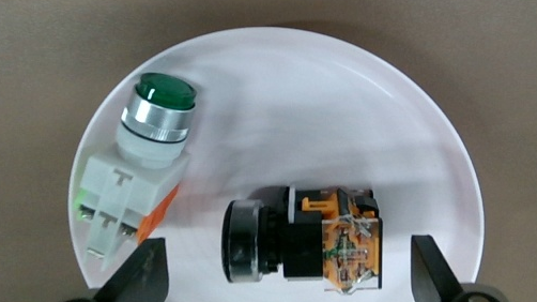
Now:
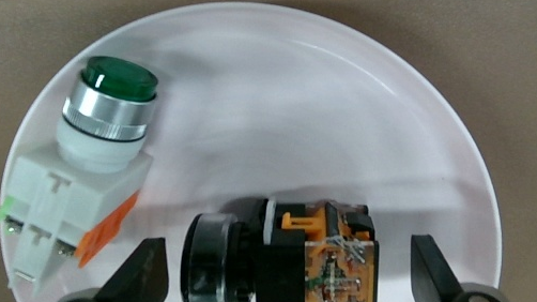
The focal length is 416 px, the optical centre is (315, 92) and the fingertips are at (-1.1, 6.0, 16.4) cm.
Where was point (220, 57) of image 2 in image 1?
[246, 70]
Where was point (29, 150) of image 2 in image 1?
[96, 152]
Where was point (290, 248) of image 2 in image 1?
[310, 226]
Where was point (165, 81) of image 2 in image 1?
[201, 91]
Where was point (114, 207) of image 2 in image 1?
[164, 196]
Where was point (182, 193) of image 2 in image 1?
[217, 183]
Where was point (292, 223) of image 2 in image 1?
[310, 206]
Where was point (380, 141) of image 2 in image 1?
[380, 134]
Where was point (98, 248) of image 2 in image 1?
[151, 231]
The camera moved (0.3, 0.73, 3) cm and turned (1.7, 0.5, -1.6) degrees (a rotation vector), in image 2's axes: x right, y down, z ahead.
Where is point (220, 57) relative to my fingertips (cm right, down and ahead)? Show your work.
In image 1: (246, 70)
Lens distortion: small
With the camera's turn undone = (246, 70) rotated by (-1.7, -0.5, 1.6) degrees = (243, 80)
Shift in x = 243 - 220 = 23 px
Pixels from centre = 243 - 315 = -72 px
Depth = (focal length * move right - pixels from centre * move ahead) / shift = (416 * 0.3 - (-72) * 3) / 23 = (124.8 - (-216)) / 23 = 340.8 / 23 = 14.8 cm
Right of the camera = (x - centre x) * depth / focal length = (220 - 315) * 14.8 / 416 = -3.4 cm
Down from the camera = (y - centre y) * depth / focal length = (57 - 92) * 14.8 / 416 = -1.2 cm
Offset = (right, down, depth) - fingertips = (-3.4, -1.2, 14.8) - (-1.1, 6.0, 16.4) = (-2.3, -7.2, -1.6) cm
Between the fingers? no
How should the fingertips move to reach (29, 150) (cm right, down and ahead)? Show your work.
In image 1: (96, 152)
Lens distortion: small
With the camera's turn undone = (96, 152) rotated by (-1.7, -0.5, 1.6) degrees = (89, 159)
Shift in x = 89 - 29 = 60 px
Pixels from centre = 89 - 315 = -226 px
Depth = (focal length * move right - pixels from centre * move ahead) / shift = (416 * 0.3 - (-226) * 3) / 60 = (124.8 - (-678)) / 60 = 802.8 / 60 = 13.4 cm
Right of the camera ≈ -9.4 cm
Down from the camera ≈ 1.9 cm
Offset = (right, down, depth) - fingertips = (-9.4, 1.9, 13.4) - (-1.1, 6.0, 16.4) = (-8.3, -4.1, -3.0) cm
Between the fingers? no
